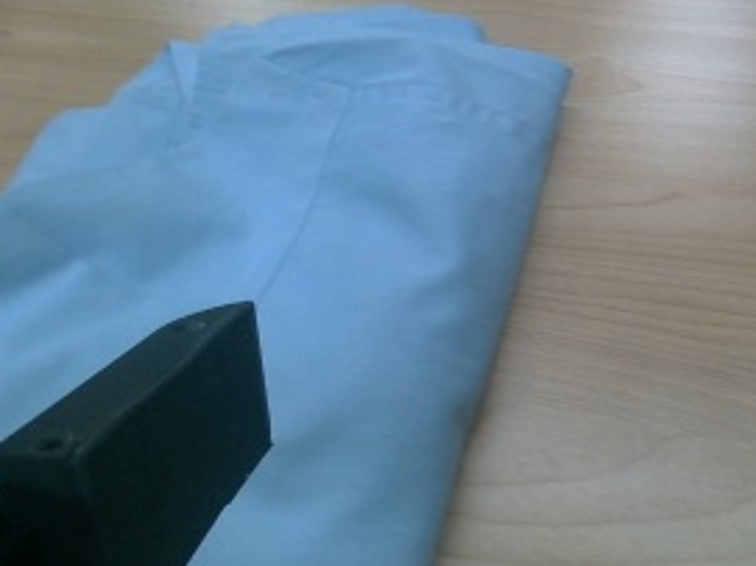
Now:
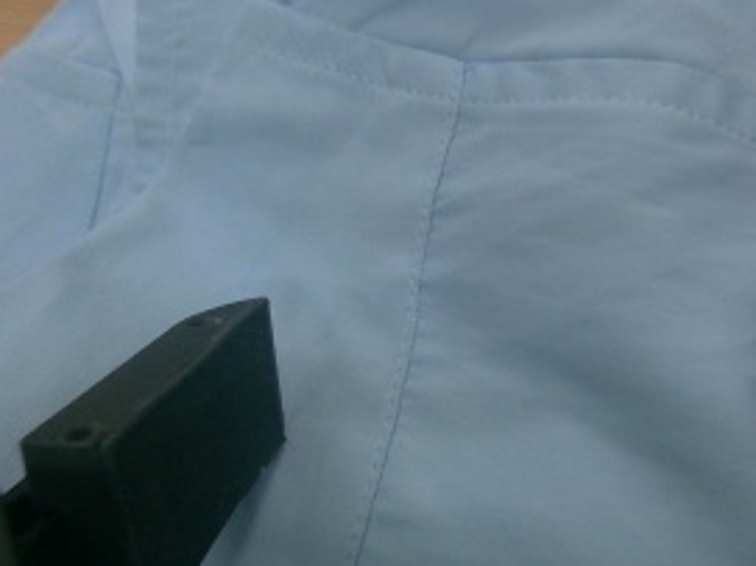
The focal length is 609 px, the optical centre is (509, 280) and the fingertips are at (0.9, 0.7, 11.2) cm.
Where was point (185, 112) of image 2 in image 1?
[215, 111]
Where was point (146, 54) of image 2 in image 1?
[200, 84]
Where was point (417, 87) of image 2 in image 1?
[327, 98]
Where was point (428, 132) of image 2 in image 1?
[330, 116]
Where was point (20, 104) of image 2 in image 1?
[128, 110]
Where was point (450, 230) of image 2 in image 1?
[337, 153]
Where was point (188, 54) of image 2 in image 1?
[219, 85]
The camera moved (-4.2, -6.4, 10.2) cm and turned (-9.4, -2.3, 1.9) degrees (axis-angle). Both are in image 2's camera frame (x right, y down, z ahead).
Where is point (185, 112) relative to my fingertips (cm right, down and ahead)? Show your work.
In image 1: (215, 111)
Lens distortion: small
Without the rotation = (215, 111) rotated by (9.4, 2.3, -1.9) degrees = (221, 12)
Parallax in y = 12 - 112 = -100 px
Pixels from centre = 12 - 280 = -268 px
Depth = (focal length * move down - pixels from centre * move ahead) / parallax = (609 * (-6.4) - (-268) * 10.2) / (-100) = (-3897.6 - (-2733.6)) / (-100) = -1164 / (-100) = 11.6 cm
Right of the camera = (x - centre x) * depth / focal length = (185 - 509) * 11.6 / 609 = -6.2 cm
Down from the camera = (y - centre y) * depth / focal length = (112 - 280) * 11.6 / 609 = -3.2 cm
Offset = (right, down, depth) - fingertips = (-6.2, -3.2, 11.6) - (0.9, 0.7, 11.2) = (-7.1, -3.9, 0.4) cm
Would closing now pinch that exact spot? no
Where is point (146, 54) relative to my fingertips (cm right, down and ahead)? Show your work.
In image 1: (200, 84)
Lens distortion: small
Without the rotation = (200, 84) rotated by (9.4, 2.3, -1.9) degrees = (202, -17)
Parallax in y = -17 - 54 = -71 px
Pixels from centre = -17 - 280 = -297 px
Depth = (focal length * move down - pixels from centre * move ahead) / parallax = (609 * (-6.4) - (-297) * 10.2) / (-71) = (-3897.6 - (-3029.4)) / (-71) = -868.2 / (-71) = 12.2 cm
Right of the camera = (x - centre x) * depth / focal length = (146 - 509) * 12.2 / 609 = -7.3 cm
Down from the camera = (y - centre y) * depth / focal length = (54 - 280) * 12.2 / 609 = -4.5 cm
Offset = (right, down, depth) - fingertips = (-7.3, -4.5, 12.2) - (0.9, 0.7, 11.2) = (-8.2, -5.2, 1.0) cm
Would closing now pinch that exact spot? no
